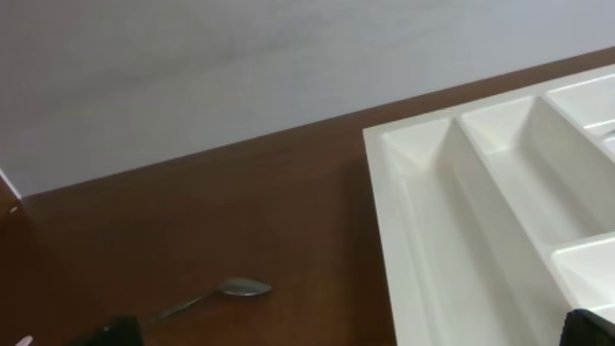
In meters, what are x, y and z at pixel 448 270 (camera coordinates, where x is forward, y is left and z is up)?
(0.315, -0.104, -0.072)

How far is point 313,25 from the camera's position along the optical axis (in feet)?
1.833

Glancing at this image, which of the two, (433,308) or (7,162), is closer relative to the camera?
(433,308)

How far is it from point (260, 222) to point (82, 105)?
347mm

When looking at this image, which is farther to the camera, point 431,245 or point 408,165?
point 408,165

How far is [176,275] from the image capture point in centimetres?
41.9

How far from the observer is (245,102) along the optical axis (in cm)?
61.5

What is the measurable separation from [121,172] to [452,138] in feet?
1.614

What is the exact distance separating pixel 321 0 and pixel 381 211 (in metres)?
0.329

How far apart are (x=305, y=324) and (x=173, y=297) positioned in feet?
0.445

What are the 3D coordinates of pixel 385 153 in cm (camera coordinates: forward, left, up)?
(40.2, -7.3, 1.8)

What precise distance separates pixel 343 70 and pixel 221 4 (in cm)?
17.0

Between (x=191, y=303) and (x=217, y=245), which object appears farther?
(x=217, y=245)

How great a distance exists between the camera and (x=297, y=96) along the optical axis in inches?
23.86

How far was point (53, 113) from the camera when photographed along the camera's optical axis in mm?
643

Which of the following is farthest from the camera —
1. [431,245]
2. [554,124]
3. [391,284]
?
[554,124]

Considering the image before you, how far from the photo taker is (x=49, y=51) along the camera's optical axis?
601mm

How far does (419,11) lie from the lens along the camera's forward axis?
54.1 cm

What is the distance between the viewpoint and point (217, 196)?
52.2 centimetres

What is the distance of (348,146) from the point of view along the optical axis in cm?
52.7

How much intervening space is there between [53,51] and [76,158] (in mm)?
154

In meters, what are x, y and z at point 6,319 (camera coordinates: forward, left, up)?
(0.448, 0.285, -0.140)

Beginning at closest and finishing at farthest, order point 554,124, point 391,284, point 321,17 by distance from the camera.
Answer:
point 391,284
point 554,124
point 321,17
